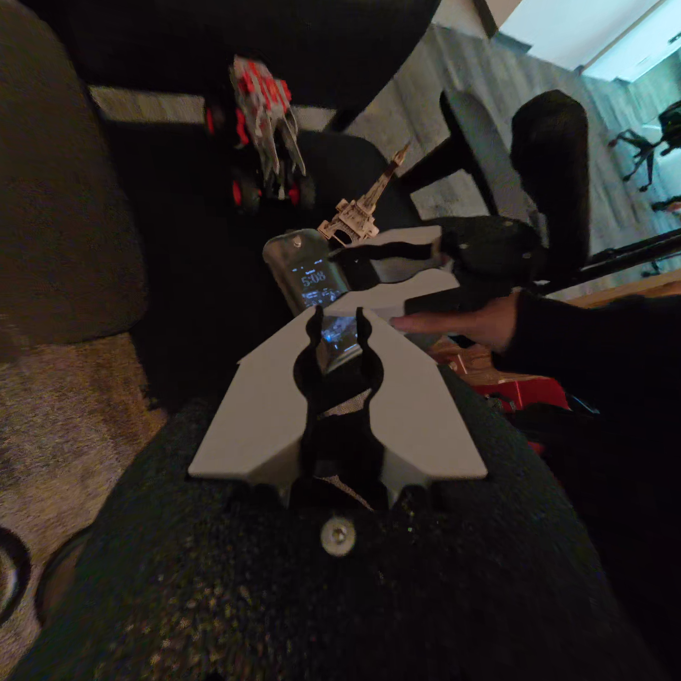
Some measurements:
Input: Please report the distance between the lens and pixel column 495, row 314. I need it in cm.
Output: Around 24.9 centimeters
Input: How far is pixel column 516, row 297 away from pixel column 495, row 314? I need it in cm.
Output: Around 2.5 centimeters
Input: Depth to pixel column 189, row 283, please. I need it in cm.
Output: Around 35.7 centimeters
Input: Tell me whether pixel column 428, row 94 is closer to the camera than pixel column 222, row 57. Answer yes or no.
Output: No
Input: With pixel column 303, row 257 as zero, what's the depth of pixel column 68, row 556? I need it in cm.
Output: Around 19.5 centimeters
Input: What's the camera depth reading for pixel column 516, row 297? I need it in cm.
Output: Around 25.1 centimeters
